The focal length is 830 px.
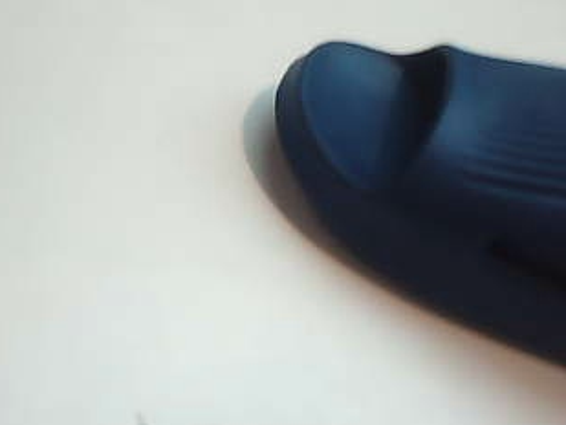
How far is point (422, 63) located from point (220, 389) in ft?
0.527

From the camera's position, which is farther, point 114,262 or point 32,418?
point 114,262

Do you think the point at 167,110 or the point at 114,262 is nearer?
the point at 114,262

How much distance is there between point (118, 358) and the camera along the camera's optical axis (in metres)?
0.241

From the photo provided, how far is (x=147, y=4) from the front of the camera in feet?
1.242

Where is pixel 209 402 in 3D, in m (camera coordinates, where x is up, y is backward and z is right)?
(-0.053, -0.239, -0.021)

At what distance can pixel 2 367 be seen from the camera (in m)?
0.228

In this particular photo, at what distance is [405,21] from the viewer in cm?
43.9

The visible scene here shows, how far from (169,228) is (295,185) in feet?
0.189

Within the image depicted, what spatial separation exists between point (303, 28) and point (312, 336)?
0.619 ft

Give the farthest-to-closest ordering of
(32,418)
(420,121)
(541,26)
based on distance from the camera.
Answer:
(541,26) > (420,121) > (32,418)

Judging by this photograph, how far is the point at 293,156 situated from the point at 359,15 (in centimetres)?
15.9

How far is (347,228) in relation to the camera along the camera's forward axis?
0.291m

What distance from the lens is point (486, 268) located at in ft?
0.914

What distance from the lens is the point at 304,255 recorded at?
29.1 centimetres

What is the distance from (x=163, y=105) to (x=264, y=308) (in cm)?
10.4

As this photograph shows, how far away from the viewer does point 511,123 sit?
28.1cm

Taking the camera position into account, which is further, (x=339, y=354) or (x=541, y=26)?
(x=541, y=26)

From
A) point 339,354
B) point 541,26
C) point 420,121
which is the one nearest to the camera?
point 339,354

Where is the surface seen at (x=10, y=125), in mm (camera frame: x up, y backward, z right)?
(31, -296, -97)

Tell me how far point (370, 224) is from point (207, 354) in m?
0.074

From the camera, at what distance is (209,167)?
1.018ft

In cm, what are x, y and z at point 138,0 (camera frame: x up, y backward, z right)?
(9.8, -37.9, -6.7)
